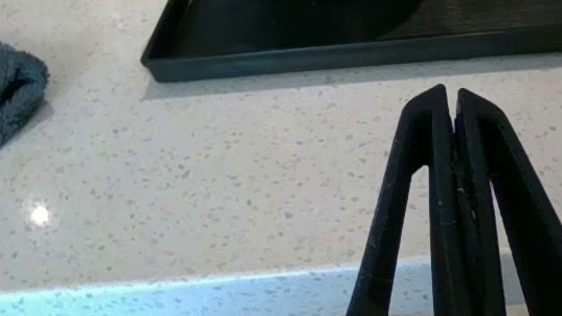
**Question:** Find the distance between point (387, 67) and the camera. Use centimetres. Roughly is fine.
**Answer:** 38

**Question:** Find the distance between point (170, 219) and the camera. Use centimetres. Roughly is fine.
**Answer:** 33

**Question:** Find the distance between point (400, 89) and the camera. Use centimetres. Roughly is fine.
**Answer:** 36

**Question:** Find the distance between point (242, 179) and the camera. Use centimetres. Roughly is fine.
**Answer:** 34

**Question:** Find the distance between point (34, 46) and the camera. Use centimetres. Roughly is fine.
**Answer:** 47

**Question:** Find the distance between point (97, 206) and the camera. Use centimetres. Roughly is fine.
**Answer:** 35

